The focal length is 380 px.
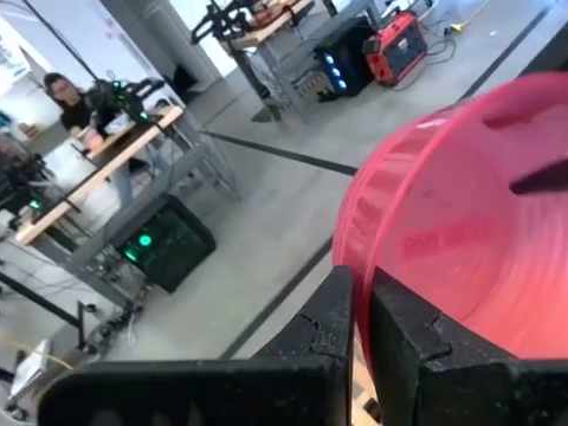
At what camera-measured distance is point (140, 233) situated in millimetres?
2426

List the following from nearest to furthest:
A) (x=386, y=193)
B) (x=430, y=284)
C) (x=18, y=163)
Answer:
(x=386, y=193)
(x=430, y=284)
(x=18, y=163)

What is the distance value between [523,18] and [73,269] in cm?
358.3

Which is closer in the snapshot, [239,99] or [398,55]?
[398,55]

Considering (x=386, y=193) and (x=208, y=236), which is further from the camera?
(x=208, y=236)

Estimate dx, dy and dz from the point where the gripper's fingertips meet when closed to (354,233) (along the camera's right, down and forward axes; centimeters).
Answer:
(-0.1, -1.4, 0.0)

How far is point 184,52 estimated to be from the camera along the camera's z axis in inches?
185.81

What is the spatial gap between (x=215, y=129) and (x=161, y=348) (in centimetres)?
284.2

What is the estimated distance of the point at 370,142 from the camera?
2.541 m

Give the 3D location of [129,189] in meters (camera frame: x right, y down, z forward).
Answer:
(-1.214, -0.183, 3.173)

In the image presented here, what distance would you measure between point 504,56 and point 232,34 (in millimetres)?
1865

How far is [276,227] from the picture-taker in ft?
8.108

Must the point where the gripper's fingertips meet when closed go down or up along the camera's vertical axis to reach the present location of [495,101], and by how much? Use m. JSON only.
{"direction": "up", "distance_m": 0.055}

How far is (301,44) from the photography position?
9.582 feet

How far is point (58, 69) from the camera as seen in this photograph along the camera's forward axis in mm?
3881

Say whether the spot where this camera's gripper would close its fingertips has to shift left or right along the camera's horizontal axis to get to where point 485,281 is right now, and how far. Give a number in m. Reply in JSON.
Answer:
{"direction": "right", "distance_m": 0.062}

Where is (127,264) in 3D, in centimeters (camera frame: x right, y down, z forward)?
(-106.4, 35.3, 273.6)

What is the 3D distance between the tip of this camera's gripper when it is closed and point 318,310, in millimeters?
35

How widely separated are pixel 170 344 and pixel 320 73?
2.323m

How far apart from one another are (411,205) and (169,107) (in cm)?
283.7

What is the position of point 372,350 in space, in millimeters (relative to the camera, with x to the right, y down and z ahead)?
(21, 33, 89)

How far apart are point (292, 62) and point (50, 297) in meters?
2.563

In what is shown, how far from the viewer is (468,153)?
13.4 centimetres

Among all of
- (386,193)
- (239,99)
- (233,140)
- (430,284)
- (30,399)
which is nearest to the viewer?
(386,193)

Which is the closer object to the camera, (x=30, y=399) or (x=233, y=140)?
(x=30, y=399)

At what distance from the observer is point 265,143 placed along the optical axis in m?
3.515

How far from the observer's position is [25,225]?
2.556 metres
